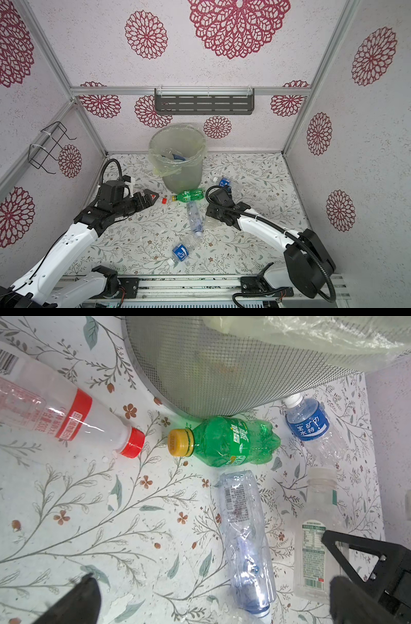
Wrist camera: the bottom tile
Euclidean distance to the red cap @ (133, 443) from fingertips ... 18.9 cm.
